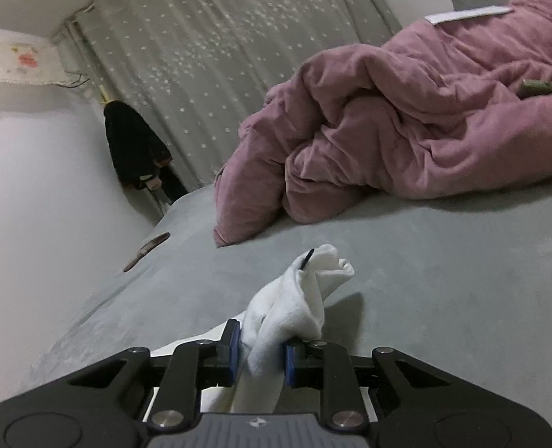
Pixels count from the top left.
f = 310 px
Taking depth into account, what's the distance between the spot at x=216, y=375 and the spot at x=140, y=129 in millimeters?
2498

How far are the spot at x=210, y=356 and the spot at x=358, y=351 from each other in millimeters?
143

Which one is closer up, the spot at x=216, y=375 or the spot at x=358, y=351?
spot at x=216, y=375

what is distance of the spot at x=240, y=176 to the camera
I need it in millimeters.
499

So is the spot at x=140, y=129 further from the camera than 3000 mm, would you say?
Nope.

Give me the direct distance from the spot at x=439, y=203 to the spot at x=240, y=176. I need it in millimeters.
308

